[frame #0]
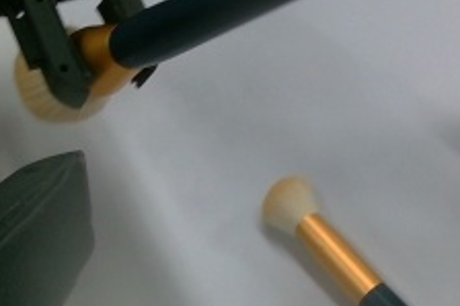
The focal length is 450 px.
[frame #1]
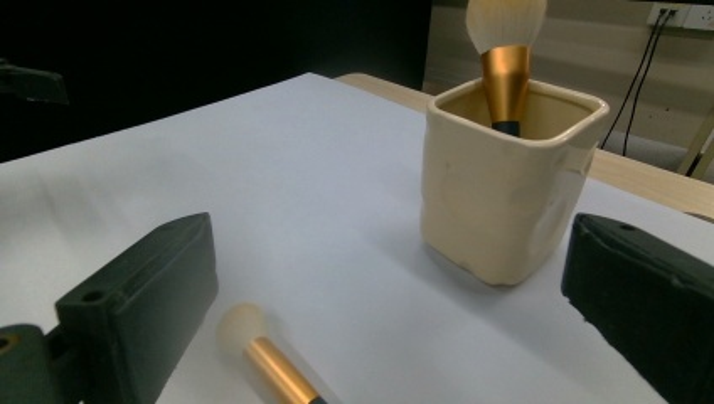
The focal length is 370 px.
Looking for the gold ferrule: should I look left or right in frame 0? right
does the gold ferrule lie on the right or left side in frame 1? right
